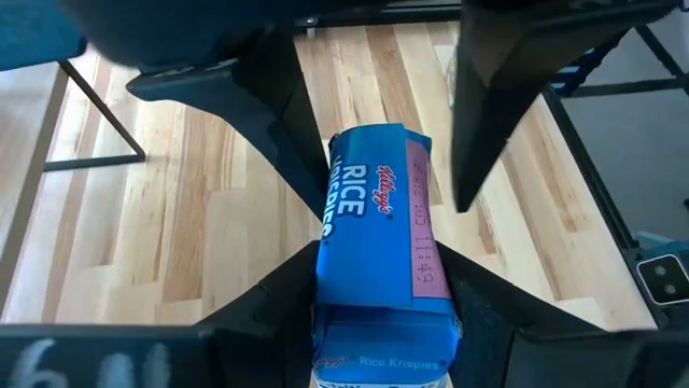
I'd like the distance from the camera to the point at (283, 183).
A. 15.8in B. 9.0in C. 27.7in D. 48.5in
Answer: A
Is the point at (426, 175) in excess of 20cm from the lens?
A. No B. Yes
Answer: A
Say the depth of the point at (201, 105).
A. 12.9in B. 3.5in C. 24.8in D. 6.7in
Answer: B
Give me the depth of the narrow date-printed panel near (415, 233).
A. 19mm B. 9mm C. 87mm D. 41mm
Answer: C
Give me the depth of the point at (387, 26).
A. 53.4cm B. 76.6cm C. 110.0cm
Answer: A
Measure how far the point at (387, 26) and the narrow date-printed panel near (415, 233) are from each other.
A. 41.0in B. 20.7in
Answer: B
